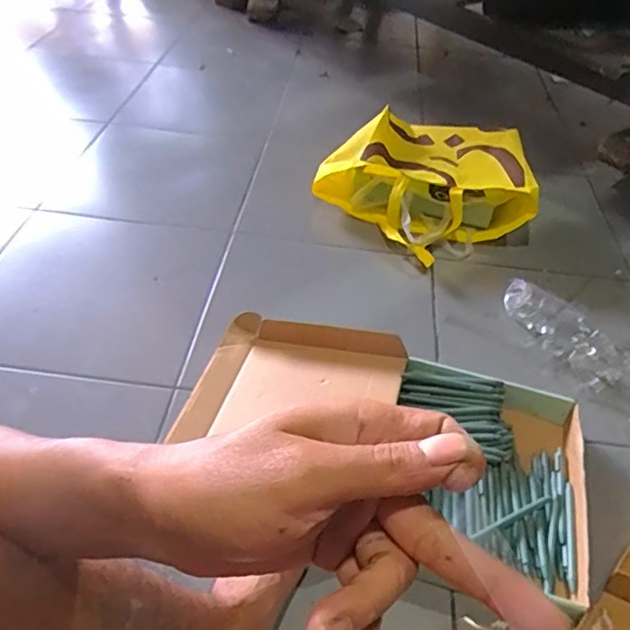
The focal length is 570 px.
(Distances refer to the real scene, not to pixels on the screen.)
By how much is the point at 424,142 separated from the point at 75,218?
814 mm

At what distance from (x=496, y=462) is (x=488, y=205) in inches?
23.37

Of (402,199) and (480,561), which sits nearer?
(480,561)

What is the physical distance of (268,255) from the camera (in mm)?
1123

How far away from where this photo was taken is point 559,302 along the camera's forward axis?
3.345 feet

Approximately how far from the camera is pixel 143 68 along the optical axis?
1780mm

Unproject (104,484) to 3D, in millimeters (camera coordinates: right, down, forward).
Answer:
(-85, 68, 229)

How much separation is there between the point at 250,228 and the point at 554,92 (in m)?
1.16

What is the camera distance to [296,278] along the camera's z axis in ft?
3.62

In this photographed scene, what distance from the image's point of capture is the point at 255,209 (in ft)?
3.95

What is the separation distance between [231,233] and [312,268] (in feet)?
0.59

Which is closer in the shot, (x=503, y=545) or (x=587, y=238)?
(x=503, y=545)

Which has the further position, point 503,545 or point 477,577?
point 503,545

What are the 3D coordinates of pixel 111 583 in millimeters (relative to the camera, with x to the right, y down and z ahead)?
(-126, 167, 353)

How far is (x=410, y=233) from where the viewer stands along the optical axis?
3.689 ft

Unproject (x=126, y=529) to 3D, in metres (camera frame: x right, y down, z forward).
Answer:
(-0.077, 0.088, 0.233)

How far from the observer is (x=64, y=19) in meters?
1.94

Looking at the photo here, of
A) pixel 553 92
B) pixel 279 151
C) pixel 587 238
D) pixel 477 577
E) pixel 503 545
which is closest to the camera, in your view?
pixel 477 577

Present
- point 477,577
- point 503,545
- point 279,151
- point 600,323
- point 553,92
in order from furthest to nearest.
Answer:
point 553,92 > point 279,151 > point 600,323 > point 503,545 > point 477,577

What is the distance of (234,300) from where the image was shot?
1.07 meters

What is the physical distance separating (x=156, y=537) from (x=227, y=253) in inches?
36.13

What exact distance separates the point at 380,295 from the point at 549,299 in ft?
0.98

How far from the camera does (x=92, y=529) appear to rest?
246 millimetres
